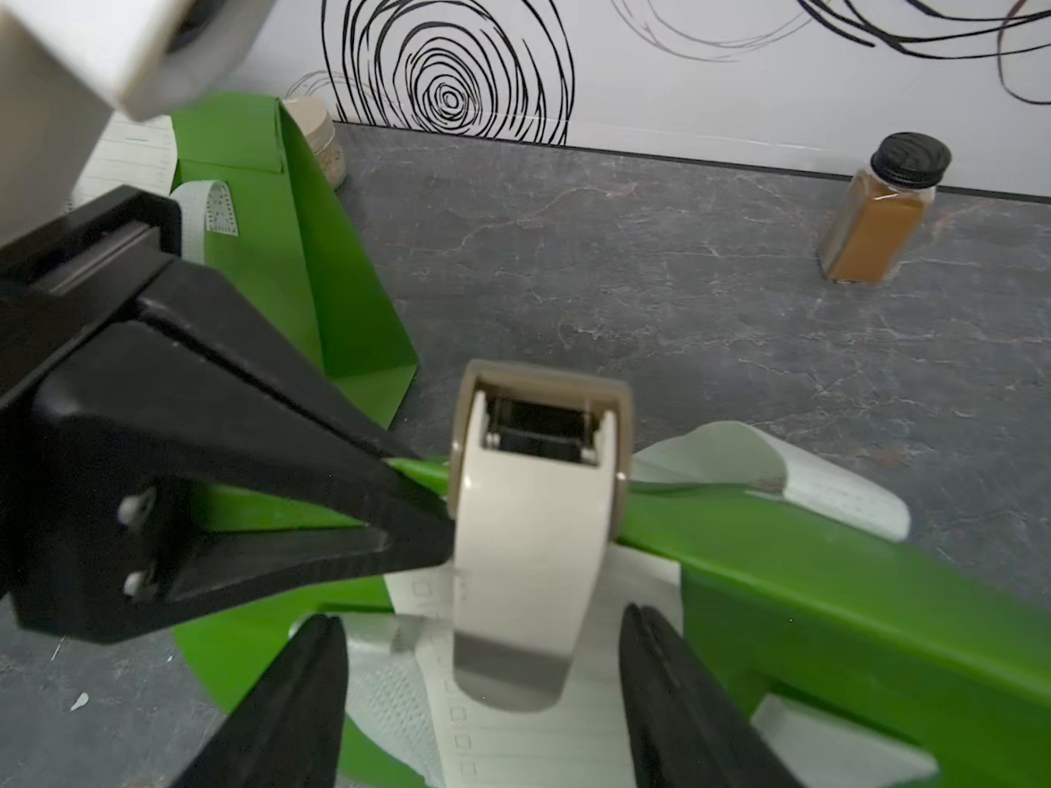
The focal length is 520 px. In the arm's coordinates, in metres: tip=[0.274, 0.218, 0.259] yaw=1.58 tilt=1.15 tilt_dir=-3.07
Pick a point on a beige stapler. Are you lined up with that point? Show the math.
Beige stapler: pixel (530, 558)
Where the gripper would land if lowered vertically: (485, 634)
Offset right in the image ≈ 0.009 m
Offset up in the image ≈ 0.008 m
Image right, in the arm's axes = (cos(yaw), sin(yaw)) = (cos(1.58), sin(1.58)) = (-0.009, 1.000)
Image up, in the arm's axes = (-sin(yaw), cos(yaw)) = (-1.000, -0.009)
Move = offset right * image right + offset up * image up = 0.009 * (-0.009, 1.000) + 0.008 * (-1.000, -0.009) = (-0.008, 0.009) m
Goal = tip + move = (0.274, 0.218) + (-0.008, 0.009) = (0.266, 0.227) m
Length of the move = sqrt((-0.008)^2 + 0.009^2) = 0.012 m
Lined up (within 0.02 m)? 0.012 < 0.02, so yes
